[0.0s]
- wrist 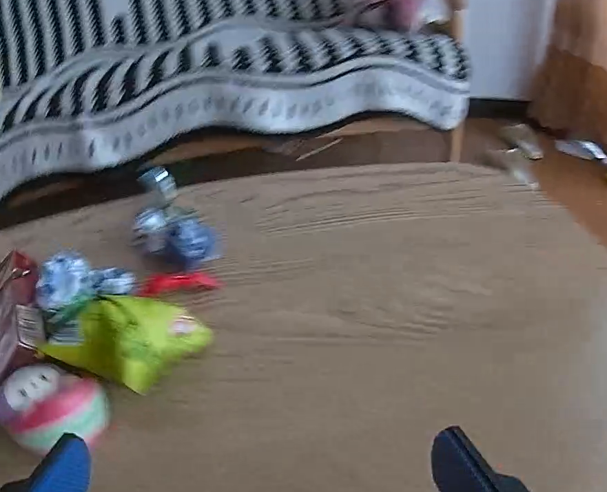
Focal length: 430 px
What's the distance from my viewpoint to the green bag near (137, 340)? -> About 20.3 cm
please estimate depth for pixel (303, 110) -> About 90.5 cm
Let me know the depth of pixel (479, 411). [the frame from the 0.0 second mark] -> About 21.3 cm
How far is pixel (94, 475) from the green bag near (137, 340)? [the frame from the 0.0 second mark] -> About 8.1 cm
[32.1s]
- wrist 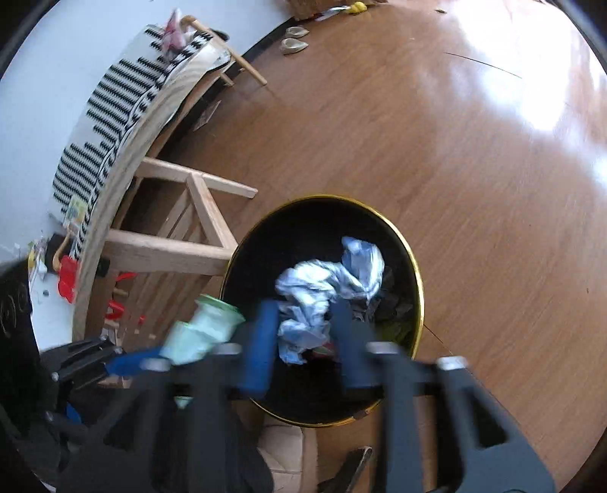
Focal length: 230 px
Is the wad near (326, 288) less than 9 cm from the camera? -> No
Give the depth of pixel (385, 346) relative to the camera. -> About 8.7 cm
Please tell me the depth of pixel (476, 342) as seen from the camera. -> About 32.9 cm
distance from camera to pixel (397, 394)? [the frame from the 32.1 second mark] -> About 6.1 cm
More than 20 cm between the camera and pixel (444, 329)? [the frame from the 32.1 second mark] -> Yes
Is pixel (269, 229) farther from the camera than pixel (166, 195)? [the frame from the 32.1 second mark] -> No
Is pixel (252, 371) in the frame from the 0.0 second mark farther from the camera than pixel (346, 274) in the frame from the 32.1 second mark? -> Yes
